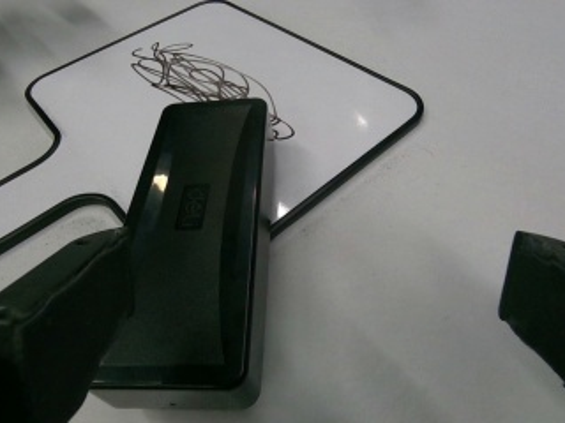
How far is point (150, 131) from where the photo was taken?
8.30 inches

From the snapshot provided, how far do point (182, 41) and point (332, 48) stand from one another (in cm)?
10.6

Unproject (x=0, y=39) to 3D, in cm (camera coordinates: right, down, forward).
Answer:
(-22.9, -14.0, 30.6)

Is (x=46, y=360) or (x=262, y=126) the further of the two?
(x=262, y=126)

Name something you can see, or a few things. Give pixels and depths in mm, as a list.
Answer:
- eraser (203, 238): 129 mm

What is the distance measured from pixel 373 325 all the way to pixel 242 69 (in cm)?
17.4

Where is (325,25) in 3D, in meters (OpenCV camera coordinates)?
(0.031, -0.131, 0.270)

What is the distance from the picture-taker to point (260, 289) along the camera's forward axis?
5.16 inches

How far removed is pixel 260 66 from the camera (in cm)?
24.0

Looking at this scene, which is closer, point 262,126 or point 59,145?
point 262,126

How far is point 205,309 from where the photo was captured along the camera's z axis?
0.12 metres

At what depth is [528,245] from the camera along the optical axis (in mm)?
82

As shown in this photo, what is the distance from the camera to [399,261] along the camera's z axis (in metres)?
0.15

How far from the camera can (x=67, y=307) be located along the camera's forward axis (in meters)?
0.06

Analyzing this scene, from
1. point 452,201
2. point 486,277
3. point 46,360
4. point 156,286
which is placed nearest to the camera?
point 46,360

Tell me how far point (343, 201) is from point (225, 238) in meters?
0.07

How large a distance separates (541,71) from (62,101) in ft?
0.94

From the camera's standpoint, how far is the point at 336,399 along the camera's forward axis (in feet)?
0.41
